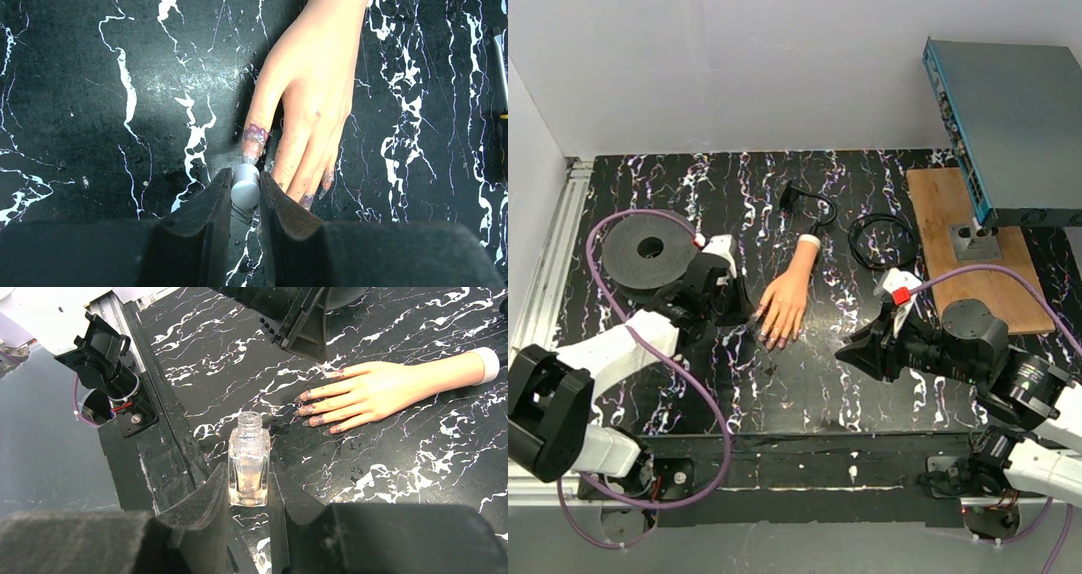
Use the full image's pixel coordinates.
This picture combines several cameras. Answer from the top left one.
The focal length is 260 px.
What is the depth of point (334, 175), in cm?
23.7
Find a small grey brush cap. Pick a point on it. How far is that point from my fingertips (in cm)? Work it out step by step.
Where the fingertips would meet: pixel (245, 176), depth: about 14.9 cm
Small grey brush cap: pixel (245, 187), depth: about 13.6 cm
Forward = object depth - fingertip depth = 13.6 - 14.9 = -1.3 cm
Right of the fingertips: about 0.1 cm
Down from the fingertips: about 0.4 cm
Straight-line distance = sqrt(forward^2 + right^2 + down^2) = sqrt((-1.3)^2 + 0.1^2 + 0.4^2) = 1.4 cm
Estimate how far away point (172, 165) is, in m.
0.19
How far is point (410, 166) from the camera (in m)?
0.27
